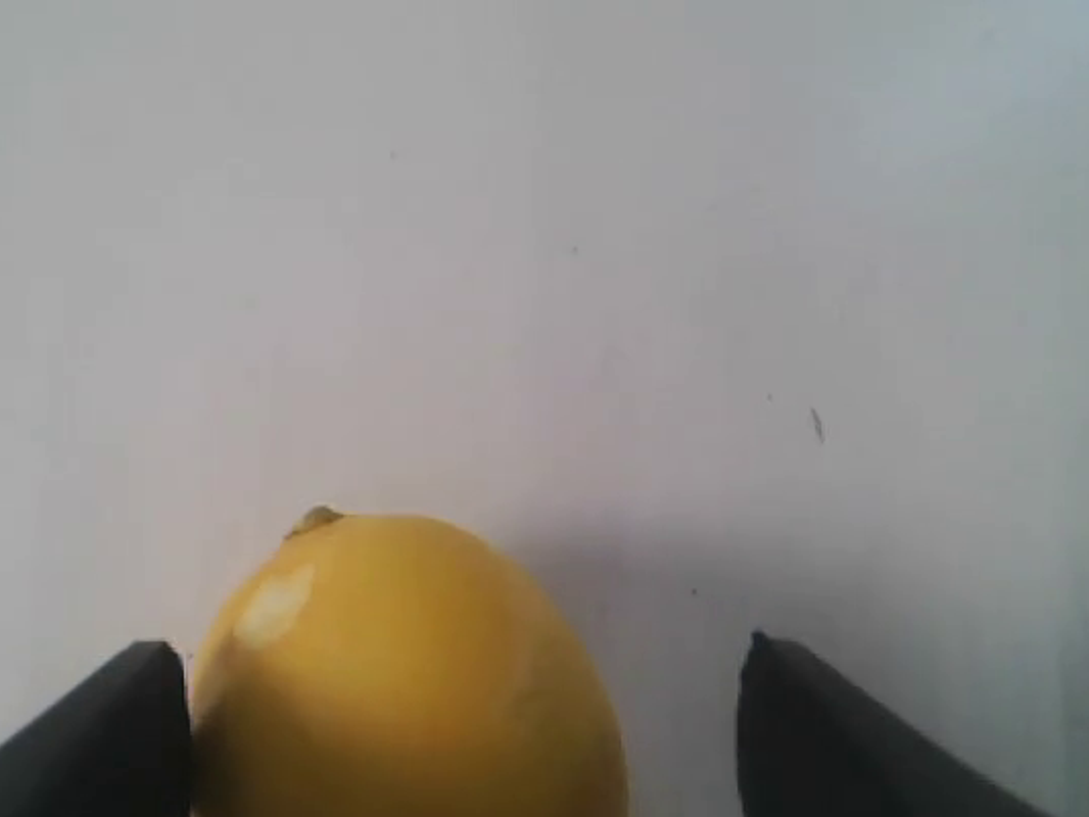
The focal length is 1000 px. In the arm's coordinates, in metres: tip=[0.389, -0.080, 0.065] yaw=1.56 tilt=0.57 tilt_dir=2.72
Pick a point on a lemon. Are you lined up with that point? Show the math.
Lemon: pixel (417, 764)
Going straight down, the gripper lands at: (467, 713)
Offset right in the picture ~ -0.008 m
Offset up in the picture ~ -0.004 m
Picture right, in the arm's axes = (cos(yaw), sin(yaw)) = (cos(1.56), sin(1.56)) = (0.011, 1.000)
Picture up, in the arm's axes = (-sin(yaw), cos(yaw)) = (-1.000, 0.011)
Move = offset right * picture right + offset up * picture up = -0.008 * (0.011, 1.000) + (-0.004) * (-1.000, 0.011) = (0.004, -0.008) m
Goal = tip + move = (0.389, -0.080) + (0.004, -0.008) = (0.393, -0.088) m
Length of the move = sqrt(0.004**2 + (-0.008)**2) = 0.009 m
Lined up (within 0.02 m)? 0.009 < 0.02, so yes
